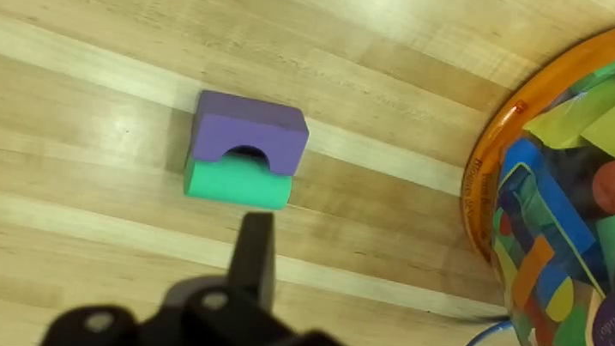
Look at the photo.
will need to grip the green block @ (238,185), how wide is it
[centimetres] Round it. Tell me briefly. Best guess: 4 cm.
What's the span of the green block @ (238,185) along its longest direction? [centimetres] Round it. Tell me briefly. Somewhere around 8 cm.
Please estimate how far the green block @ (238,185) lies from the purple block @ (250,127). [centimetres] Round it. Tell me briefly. Close to 5 cm.
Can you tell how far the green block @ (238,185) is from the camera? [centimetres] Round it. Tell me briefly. The green block @ (238,185) sits about 45 cm away.
